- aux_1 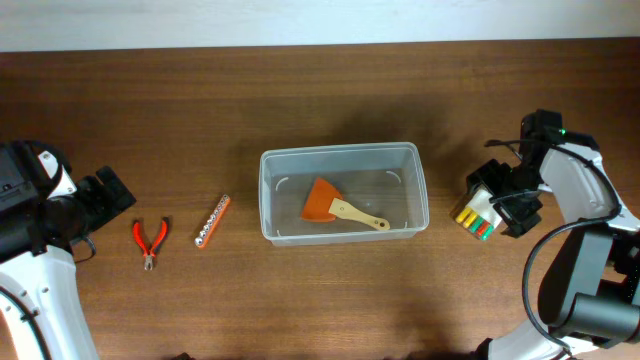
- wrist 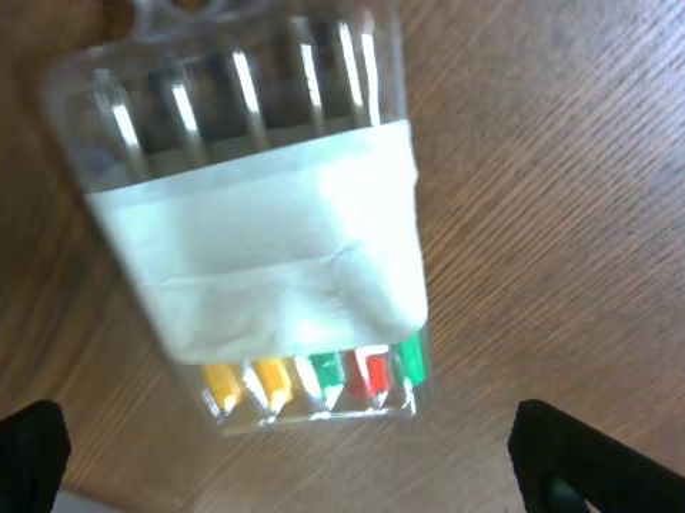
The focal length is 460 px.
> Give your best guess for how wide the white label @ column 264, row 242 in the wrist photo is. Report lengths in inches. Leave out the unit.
2.7
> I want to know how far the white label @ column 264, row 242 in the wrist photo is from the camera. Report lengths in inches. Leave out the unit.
4.1
